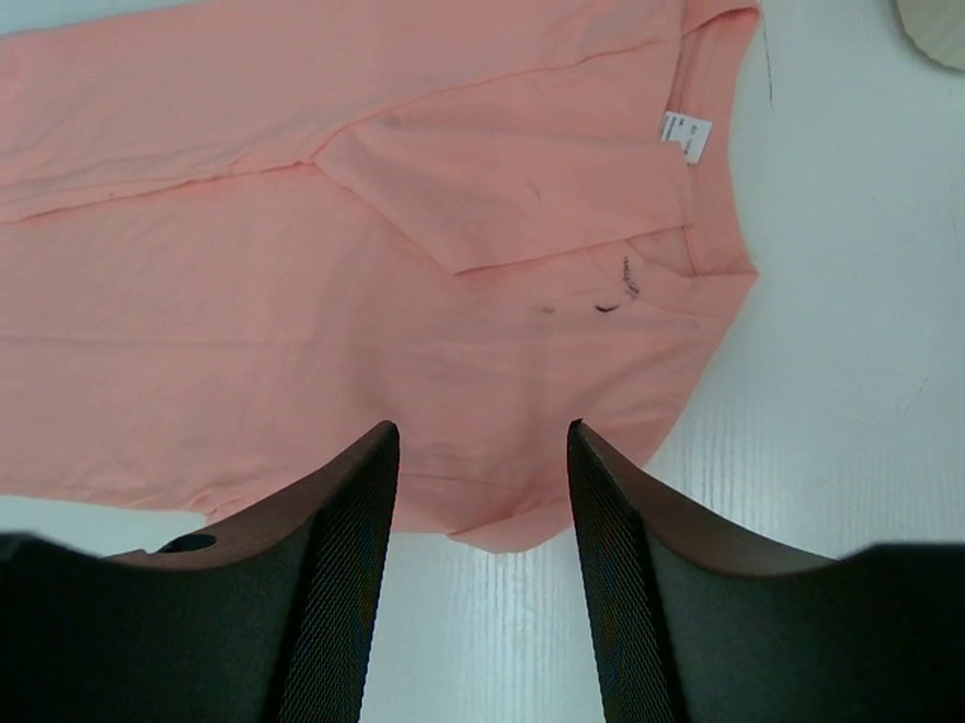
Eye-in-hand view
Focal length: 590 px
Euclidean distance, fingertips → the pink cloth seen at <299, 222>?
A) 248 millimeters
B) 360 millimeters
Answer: A
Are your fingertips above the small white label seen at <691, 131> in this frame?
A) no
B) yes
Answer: A
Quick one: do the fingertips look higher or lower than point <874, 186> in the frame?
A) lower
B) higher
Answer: A
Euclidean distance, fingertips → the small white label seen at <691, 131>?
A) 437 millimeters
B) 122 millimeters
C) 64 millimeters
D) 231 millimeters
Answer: D
